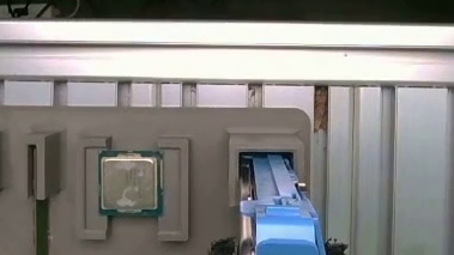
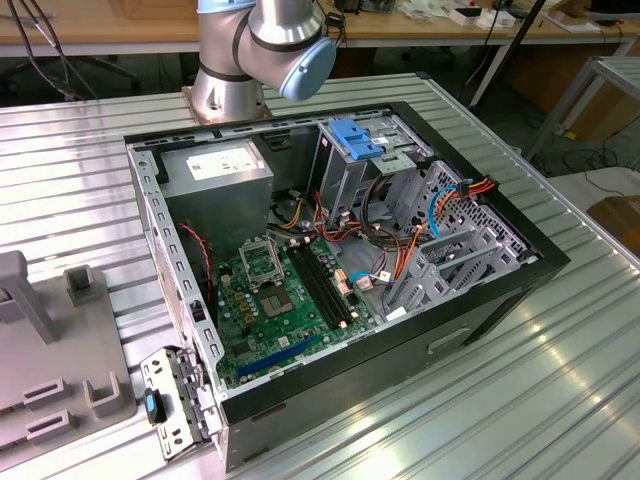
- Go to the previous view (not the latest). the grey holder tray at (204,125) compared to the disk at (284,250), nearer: the disk
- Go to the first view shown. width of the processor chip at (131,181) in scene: 4 cm
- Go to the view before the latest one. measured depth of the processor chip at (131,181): 27 cm
